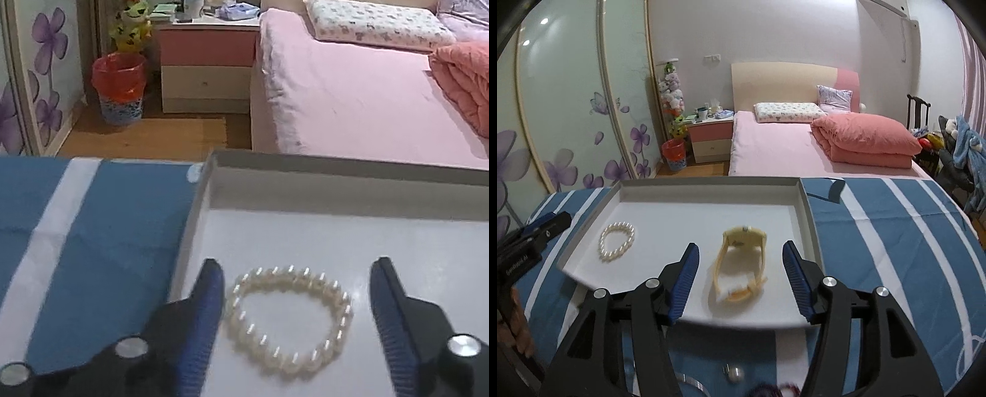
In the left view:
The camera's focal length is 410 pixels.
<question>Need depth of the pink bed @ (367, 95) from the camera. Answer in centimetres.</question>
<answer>~120.7 cm</answer>
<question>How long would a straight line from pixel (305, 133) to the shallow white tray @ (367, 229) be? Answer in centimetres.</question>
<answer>~76.3 cm</answer>
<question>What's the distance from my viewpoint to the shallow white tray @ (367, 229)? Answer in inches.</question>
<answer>~11.1 in</answer>
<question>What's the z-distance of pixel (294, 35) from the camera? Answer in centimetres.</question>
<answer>~162.0 cm</answer>
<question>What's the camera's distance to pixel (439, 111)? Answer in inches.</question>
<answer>~45.4 in</answer>
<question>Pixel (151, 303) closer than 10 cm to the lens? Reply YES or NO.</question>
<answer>NO</answer>
